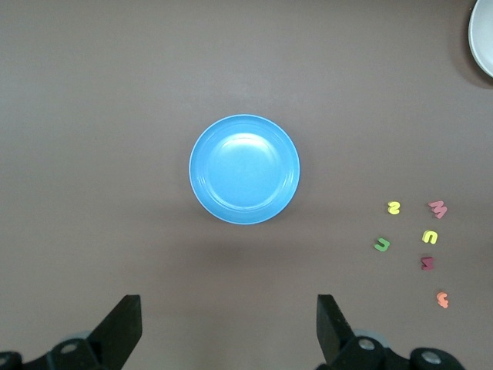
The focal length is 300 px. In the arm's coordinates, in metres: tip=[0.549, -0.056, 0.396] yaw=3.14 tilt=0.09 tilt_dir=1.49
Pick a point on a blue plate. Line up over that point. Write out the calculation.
Blue plate: pixel (243, 169)
Going straight down, the gripper lands at: (244, 184)
Gap right in the image ≈ -0.001 m
Gap up in the image ≈ 0.027 m
Image right, in the arm's axes = (cos(yaw), sin(yaw)) = (cos(3.14), sin(3.14)) = (-1.000, 0.002)
Image up, in the arm's axes = (-sin(yaw), cos(yaw)) = (-0.002, -1.000)
Move = gap right × image right + gap up × image up = -0.001 × (-1.000, 0.002) + 0.027 × (-0.002, -1.000) = (0.001, -0.027) m
Target = tip + move = (0.549, -0.056) + (0.001, -0.027) = (0.550, -0.083) m
Distance to move = √(0.001² + (-0.027)²) = 0.027 m
Lined up already (within 0.02 m)? 0.027 ≥ 0.02, so no
